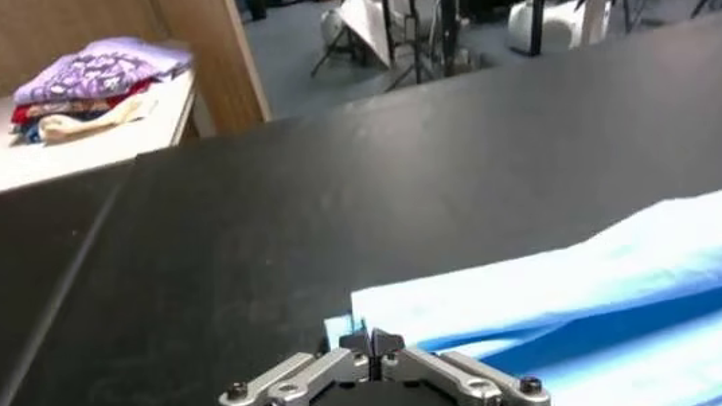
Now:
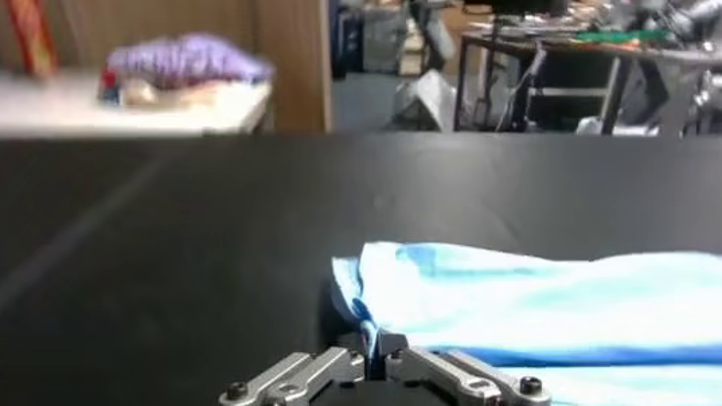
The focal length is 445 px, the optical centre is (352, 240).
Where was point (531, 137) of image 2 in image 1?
[460, 82]
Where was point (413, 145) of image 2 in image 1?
[346, 123]
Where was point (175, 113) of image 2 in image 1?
[101, 138]
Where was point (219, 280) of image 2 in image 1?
[201, 335]
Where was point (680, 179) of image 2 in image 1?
[599, 100]
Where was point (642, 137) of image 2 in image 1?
[561, 54]
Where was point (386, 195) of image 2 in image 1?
[332, 193]
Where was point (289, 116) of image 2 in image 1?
[219, 96]
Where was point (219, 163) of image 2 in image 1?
[166, 194]
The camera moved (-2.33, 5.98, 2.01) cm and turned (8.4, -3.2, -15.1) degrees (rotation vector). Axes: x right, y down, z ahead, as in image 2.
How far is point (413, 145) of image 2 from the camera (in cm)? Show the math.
Match in image 1: (346, 123)
Lens distortion: small
Without the rotation = (346, 123) rotated by (-8.4, 3.2, 15.1) degrees = (392, 195)
Shift in y = 195 − 145 = 50 px
Pixels from centre = 195 − 240 = -45 px
Depth = (focal length × move down − pixels from centre × move ahead) / shift = (445 × 5.98 − (-45) × 2.01) / 50 = (2661.1 − (-90.45)) / 50 = 2751.55 / 50 = 55.0 cm
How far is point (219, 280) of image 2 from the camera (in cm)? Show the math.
Match in image 1: (201, 335)
Lens distortion: small
Without the rotation = (201, 335) rotated by (-8.4, 3.2, 15.1) degrees = (195, 362)
Shift in y = 362 − 280 = 82 px
Pixels from centre = 362 − 240 = 122 px
Depth = (focal length × move down − pixels from centre × move ahead) / shift = (445 × 5.98 − 122 × 2.01) / 82 = (2661.1 − 245.22) / 82 = 2415.88 / 82 = 29.5 cm
